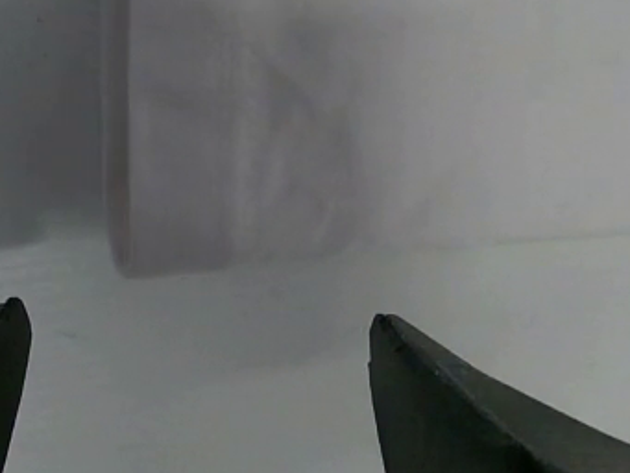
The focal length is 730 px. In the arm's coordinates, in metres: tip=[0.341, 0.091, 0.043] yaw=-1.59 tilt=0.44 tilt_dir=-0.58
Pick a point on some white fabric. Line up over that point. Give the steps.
White fabric: at (427, 15)
Going straight down, the gripper lands at: (170, 248)
Error right in the image ≈ 0.059 m
Error up in the image ≈ 0.054 m
Image right, in the arm's axes = (cos(yaw), sin(yaw)) = (cos(-1.59), sin(-1.59)) = (-0.019, -1.000)
Image up, in the arm's axes = (-sin(yaw), cos(yaw)) = (1.000, -0.019)
Move = error right · image right + error up · image up = 0.059 · (-0.019, -1.000) + 0.054 · (1.000, -0.019) = (0.053, -0.060) m
Target = tip + move = (0.341, 0.091) + (0.053, -0.060) = (0.394, 0.031) m
Distance to move = √(0.053² + (-0.060)²) = 0.080 m
Already lined up (within 0.02 m)? 0.080 ≥ 0.02, so no
